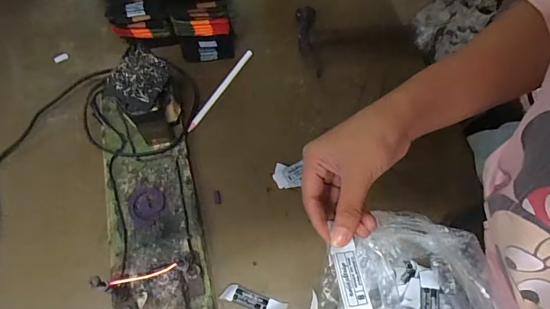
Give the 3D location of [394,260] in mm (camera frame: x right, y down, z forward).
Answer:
(132, 117, 421)

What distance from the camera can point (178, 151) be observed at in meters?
0.510

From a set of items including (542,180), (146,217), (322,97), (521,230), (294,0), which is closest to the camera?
(542,180)

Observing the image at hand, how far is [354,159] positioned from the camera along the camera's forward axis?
296 mm

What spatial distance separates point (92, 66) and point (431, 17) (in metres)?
0.537

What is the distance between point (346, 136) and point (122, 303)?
313 millimetres

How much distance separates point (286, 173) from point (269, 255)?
0.110m

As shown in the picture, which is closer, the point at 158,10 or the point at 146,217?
the point at 146,217

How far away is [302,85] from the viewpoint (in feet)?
1.898

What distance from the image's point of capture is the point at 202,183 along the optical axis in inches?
19.90

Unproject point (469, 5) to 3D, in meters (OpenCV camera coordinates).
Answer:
(0.266, -0.202, 0.516)

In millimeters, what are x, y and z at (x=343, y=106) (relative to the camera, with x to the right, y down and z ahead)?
(103, -72, 567)

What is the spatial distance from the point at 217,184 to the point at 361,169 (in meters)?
0.259

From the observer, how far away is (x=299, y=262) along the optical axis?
0.460 metres

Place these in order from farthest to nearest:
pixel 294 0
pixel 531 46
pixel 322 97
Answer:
pixel 294 0
pixel 322 97
pixel 531 46

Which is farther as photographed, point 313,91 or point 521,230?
point 313,91

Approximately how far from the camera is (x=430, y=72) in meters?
0.322

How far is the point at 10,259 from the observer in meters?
0.475

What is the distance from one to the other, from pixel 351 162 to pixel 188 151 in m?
0.287

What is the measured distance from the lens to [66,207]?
51.8 cm

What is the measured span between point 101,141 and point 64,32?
0.230 metres

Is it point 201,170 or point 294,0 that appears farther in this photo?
point 294,0

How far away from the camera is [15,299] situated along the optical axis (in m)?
0.452
